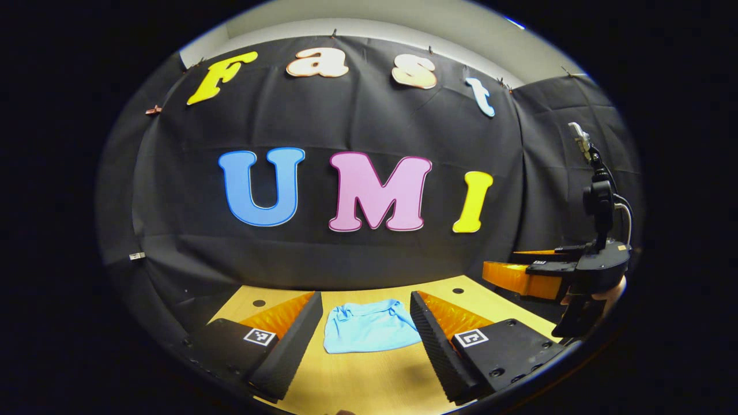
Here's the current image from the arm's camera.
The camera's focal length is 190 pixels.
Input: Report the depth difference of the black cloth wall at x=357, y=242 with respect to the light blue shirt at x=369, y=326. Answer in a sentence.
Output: The black cloth wall at x=357, y=242 is 15.5 cm farther back.
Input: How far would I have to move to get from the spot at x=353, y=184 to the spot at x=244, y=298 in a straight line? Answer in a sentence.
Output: I get 67.1 cm.
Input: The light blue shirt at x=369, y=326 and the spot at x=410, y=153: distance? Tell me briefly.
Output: Roughly 68.1 cm.
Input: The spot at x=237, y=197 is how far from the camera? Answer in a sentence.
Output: Its depth is about 52.1 cm.
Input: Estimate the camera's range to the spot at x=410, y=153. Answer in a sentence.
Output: Its depth is about 61.1 cm.
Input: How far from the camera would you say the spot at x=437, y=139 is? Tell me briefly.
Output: Around 63.6 cm.
